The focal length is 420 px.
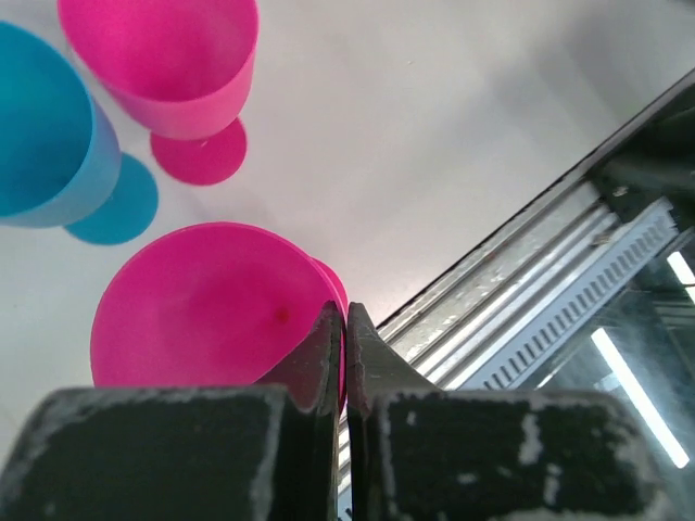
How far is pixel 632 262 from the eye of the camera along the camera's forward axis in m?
0.443

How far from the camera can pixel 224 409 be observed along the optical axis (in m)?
0.033

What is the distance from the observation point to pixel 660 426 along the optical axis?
43.6cm

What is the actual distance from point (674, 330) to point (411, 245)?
1.033 feet

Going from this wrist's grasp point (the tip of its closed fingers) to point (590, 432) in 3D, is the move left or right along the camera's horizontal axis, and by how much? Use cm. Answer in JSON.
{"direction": "right", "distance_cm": 2.1}

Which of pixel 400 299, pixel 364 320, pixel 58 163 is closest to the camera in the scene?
pixel 364 320

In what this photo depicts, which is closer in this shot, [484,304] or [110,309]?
[110,309]

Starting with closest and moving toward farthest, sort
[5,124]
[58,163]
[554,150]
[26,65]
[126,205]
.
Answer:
[26,65], [5,124], [58,163], [126,205], [554,150]

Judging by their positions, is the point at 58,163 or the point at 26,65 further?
the point at 58,163

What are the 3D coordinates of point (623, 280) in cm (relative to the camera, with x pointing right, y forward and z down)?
(28.6, 43.8, 2.0)

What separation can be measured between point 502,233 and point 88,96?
13.74 inches

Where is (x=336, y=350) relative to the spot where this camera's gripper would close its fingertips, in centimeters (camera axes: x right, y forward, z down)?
(-0.1, -4.8, 0.3)

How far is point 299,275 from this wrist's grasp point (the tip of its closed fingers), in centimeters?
2.2

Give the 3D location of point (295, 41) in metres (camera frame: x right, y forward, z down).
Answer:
(-0.048, 0.369, -0.193)

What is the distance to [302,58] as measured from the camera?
370mm

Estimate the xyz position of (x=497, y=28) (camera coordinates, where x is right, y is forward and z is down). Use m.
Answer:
(0.149, 0.423, -0.235)

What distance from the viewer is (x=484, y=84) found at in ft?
1.359

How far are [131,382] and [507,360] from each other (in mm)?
343

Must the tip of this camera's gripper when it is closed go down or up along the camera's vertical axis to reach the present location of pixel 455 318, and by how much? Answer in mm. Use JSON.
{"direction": "down", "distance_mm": 34}

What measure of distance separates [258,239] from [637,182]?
43.4 cm

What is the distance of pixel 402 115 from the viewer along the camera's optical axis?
0.390 m

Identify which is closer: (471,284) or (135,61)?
(135,61)

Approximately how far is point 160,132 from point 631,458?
0.810 feet

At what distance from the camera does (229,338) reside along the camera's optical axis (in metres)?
0.162

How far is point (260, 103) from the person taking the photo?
1.174ft

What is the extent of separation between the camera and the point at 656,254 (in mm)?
451

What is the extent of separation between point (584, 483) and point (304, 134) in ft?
1.191
